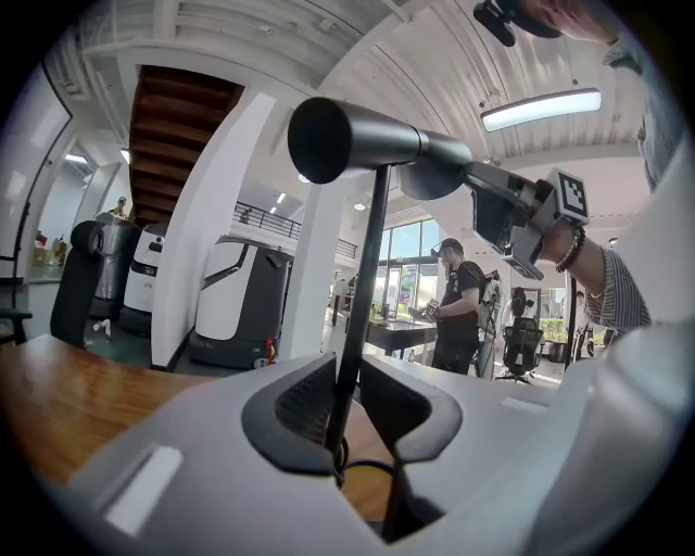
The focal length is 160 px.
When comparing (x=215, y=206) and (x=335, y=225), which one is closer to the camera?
(x=335, y=225)

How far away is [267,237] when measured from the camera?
6.099 meters

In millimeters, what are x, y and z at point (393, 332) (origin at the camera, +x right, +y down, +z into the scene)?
(319, 396, 1079)

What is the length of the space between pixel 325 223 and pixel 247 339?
1061 mm

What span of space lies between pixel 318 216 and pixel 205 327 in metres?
1.166

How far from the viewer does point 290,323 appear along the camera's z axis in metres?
0.986

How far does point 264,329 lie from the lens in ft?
3.928

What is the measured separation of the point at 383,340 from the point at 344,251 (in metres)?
6.533

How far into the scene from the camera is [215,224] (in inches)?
64.02

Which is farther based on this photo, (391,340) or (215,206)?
(215,206)

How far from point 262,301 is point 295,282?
0.409 meters

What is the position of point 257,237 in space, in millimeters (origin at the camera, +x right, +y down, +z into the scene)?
(-3523, -1522, 5891)

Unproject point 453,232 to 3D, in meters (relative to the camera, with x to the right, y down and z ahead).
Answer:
(2.471, -1.006, 3.380)

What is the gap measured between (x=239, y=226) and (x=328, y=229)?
243.66 inches

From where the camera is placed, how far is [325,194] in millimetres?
1036

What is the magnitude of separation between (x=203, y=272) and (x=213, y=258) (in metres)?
0.731

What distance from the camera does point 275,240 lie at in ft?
20.547

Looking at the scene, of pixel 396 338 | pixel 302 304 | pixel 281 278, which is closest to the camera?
pixel 302 304

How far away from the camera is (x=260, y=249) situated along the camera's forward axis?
1202 millimetres

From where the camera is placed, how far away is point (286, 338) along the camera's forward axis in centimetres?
100.8

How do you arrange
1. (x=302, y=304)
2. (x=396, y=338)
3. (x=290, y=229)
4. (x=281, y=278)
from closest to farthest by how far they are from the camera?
(x=302, y=304) < (x=396, y=338) < (x=281, y=278) < (x=290, y=229)

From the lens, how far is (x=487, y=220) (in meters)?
0.203

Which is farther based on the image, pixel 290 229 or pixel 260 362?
pixel 290 229
